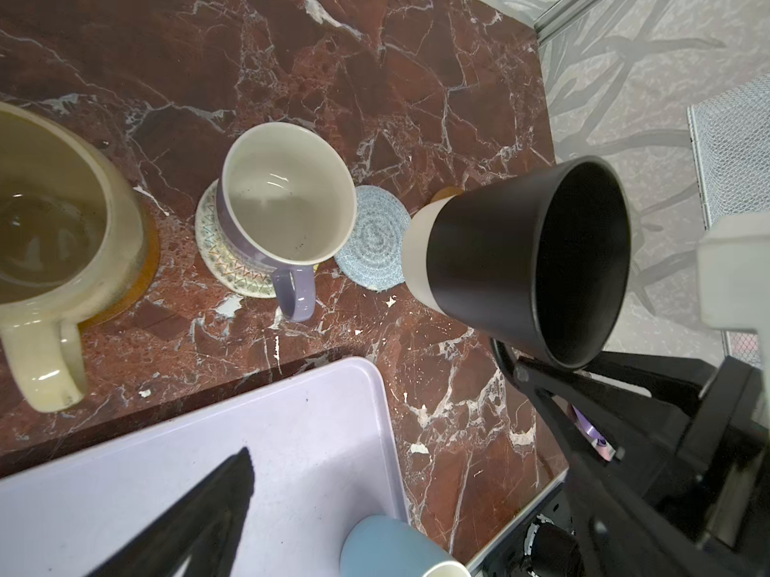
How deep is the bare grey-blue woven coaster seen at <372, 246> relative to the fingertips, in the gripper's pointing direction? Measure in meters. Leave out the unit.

0.26

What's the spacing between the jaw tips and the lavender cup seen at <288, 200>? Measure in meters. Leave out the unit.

0.26

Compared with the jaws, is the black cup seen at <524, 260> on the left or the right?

right

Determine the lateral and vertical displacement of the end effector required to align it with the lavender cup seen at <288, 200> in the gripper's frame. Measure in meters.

left by 0.11; up by 0.02

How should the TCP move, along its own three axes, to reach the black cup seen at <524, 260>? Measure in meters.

right by 0.04; up by 0.04; forward by 0.05

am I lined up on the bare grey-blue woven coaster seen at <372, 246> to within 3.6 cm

No

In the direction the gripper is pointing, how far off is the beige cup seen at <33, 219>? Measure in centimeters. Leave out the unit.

13

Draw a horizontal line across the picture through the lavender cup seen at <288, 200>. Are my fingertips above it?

No

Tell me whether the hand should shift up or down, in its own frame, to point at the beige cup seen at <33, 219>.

up

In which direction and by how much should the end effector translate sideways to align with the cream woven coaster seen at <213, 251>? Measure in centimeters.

left by 15

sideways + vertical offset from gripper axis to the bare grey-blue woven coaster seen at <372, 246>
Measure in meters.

left by 0.04; down by 0.03

